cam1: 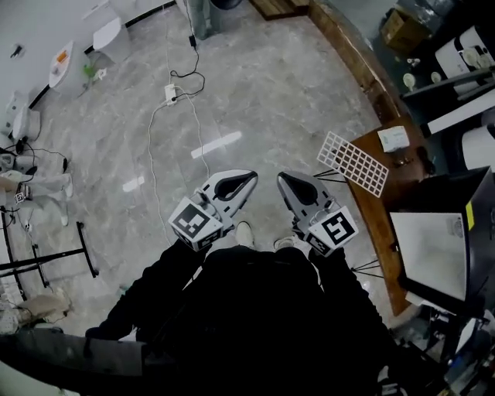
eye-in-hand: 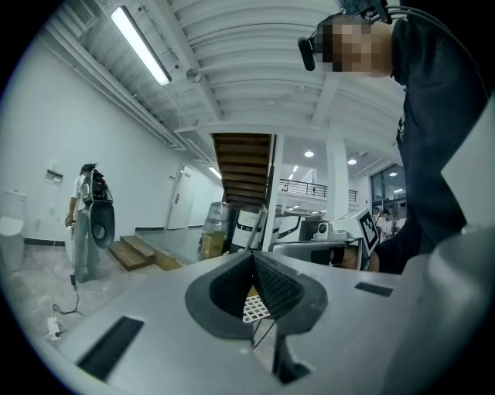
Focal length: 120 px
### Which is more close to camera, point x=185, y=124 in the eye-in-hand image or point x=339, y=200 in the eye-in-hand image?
Point x=339, y=200 in the eye-in-hand image.

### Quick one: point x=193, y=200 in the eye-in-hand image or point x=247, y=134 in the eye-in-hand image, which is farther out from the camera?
Point x=193, y=200 in the eye-in-hand image.

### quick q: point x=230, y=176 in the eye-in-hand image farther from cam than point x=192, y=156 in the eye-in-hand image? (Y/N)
N.

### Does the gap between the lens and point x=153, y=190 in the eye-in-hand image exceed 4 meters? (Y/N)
N.

